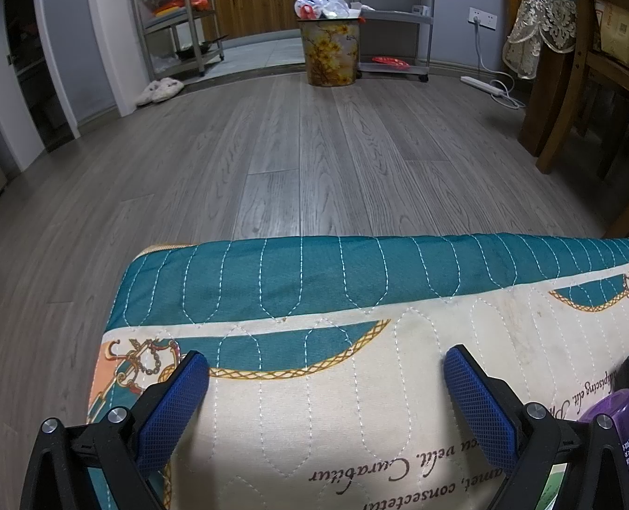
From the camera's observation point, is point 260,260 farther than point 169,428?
Yes

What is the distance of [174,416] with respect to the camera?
7.4 cm

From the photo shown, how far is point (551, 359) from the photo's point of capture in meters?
0.096

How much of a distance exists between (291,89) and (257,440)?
1.175m

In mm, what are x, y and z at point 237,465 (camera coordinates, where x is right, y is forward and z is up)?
(-30, 84, -78)

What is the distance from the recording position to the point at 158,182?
64.6cm

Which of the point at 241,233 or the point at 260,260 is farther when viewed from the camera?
the point at 241,233

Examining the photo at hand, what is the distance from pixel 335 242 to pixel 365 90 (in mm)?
1039

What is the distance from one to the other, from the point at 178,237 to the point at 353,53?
3.070ft

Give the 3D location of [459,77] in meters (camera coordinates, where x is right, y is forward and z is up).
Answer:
(0.730, 1.146, 0.941)

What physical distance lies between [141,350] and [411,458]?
126 mm

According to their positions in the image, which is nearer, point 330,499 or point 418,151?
point 330,499

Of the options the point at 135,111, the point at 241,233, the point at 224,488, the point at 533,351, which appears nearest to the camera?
the point at 224,488

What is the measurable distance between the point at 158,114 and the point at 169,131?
310 millimetres

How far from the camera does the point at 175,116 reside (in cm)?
97.6

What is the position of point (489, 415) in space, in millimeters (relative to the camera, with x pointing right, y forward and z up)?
(52, 65, -47)

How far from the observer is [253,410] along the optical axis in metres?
0.098

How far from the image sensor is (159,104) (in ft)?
3.862

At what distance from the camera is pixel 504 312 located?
11.4cm

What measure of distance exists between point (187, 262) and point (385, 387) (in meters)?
0.113

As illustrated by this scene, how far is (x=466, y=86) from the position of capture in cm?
105.2

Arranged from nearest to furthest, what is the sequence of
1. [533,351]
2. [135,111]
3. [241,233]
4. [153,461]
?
[153,461], [533,351], [241,233], [135,111]

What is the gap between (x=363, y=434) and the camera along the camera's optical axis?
0.090 meters
